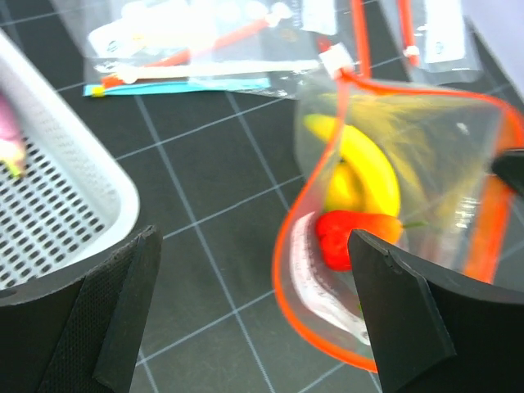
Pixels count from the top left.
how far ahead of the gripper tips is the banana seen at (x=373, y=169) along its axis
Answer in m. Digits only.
0.147
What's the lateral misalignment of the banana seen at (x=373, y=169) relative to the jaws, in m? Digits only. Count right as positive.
0.117
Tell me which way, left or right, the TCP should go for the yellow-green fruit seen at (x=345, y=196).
right
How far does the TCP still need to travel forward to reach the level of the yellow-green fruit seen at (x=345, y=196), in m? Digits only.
0.141
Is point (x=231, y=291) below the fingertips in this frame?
yes
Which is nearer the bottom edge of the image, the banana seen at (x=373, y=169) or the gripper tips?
the gripper tips
